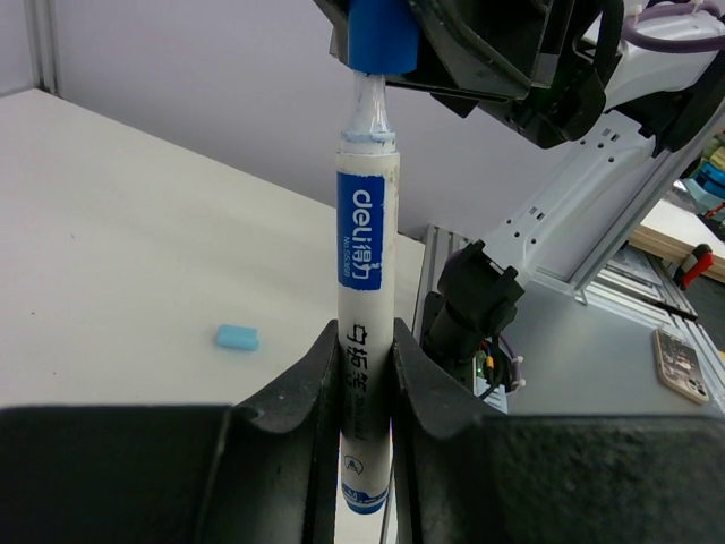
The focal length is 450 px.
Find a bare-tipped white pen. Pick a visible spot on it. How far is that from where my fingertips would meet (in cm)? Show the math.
Where the fingertips would meet: pixel (363, 329), depth ~ 14.9 cm
Bare-tipped white pen: pixel (368, 159), depth ~ 9.4 cm
Ahead = object depth - fingertip depth = 9.4 - 14.9 = -5.5 cm
Right of the fingertips ~ 0.2 cm
Down from the fingertips ~ -4.3 cm
Straight-line distance = sqrt(ahead**2 + right**2 + down**2) = sqrt((-5.5)**2 + 0.2**2 + (-4.3)**2) = 7.0 cm
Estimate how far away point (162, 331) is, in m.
0.457
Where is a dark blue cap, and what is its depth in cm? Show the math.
Pixel: (383, 31)
Opposite edges: (348, 37), (418, 37)
Size in pixels = 418 - 348 = 70 px
Real size ~ 1.5 cm
Distance = focal length * real size / size in pixels = 450 * 1.5 / 70 = 9.6 cm
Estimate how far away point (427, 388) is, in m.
0.089
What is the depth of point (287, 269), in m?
0.597
